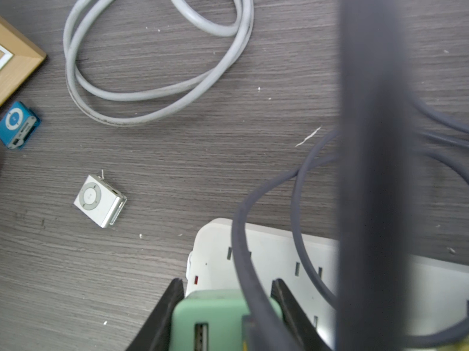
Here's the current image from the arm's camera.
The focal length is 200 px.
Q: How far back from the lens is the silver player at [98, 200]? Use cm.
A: 16.8 cm.
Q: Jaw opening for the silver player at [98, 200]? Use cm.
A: 4.0 cm.
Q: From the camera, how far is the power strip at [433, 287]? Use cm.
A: 10.7 cm.
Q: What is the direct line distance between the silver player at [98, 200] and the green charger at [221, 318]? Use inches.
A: 5.9 in.
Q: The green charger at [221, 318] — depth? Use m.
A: 0.068 m.
